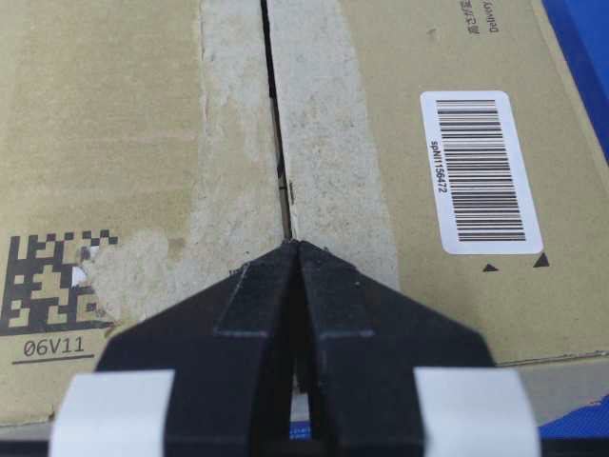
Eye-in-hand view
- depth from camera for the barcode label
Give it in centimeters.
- about 18.2 centimeters
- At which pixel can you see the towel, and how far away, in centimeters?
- no towel in this image
